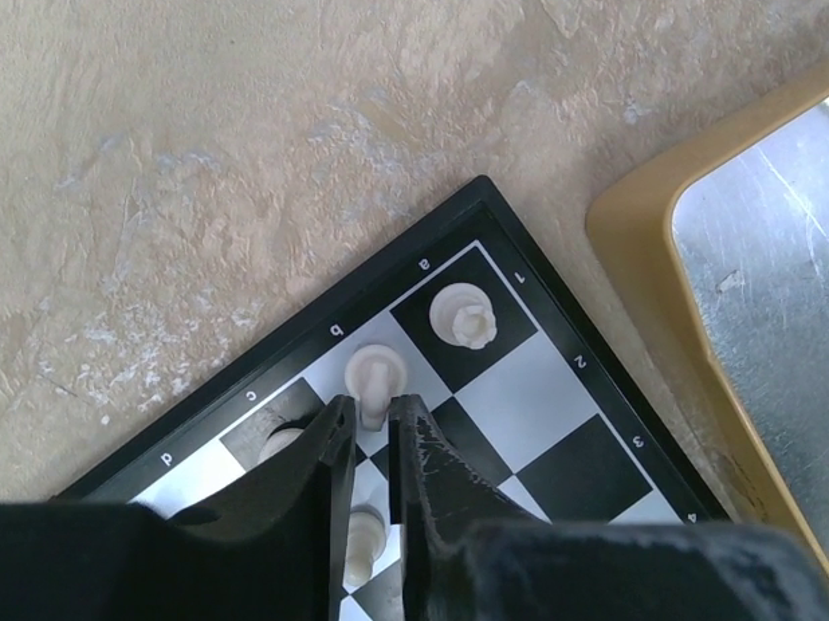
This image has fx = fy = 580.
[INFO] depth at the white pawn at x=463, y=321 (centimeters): 15.9
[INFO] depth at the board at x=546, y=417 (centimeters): 17.4
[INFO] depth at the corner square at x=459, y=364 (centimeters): 17.0
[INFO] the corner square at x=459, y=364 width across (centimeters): 3.2
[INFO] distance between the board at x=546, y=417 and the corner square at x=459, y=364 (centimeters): 3.2
